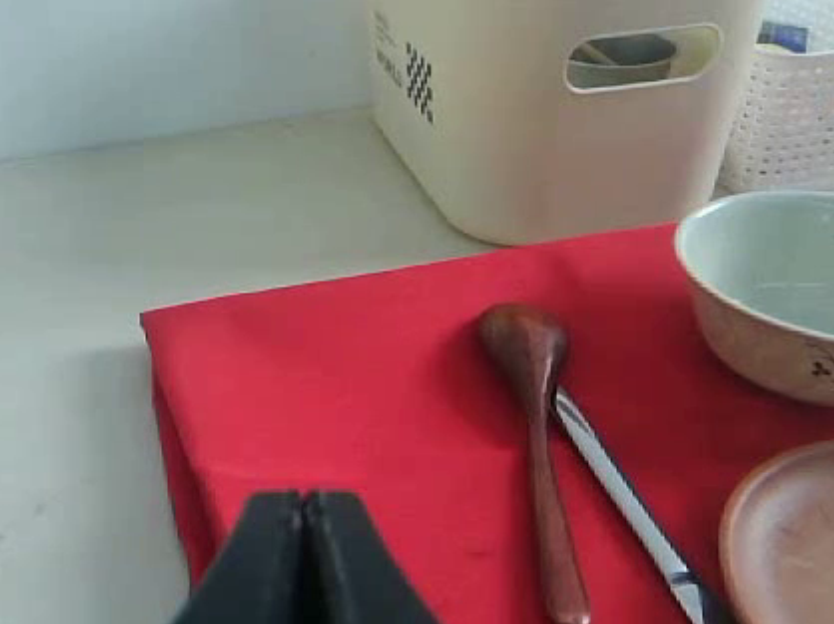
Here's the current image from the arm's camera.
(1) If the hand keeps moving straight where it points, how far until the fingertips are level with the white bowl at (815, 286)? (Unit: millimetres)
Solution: Approx. 330 millimetres.
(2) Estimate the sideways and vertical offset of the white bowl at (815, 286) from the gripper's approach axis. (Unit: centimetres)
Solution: Right by 23.6 centimetres, then down by 8.2 centimetres.
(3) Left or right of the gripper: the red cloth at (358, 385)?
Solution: Right.
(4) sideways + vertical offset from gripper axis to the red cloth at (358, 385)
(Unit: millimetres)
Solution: Right by 24 millimetres, then down by 113 millimetres.
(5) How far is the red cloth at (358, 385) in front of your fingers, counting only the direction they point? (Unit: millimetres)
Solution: Approx. 286 millimetres.
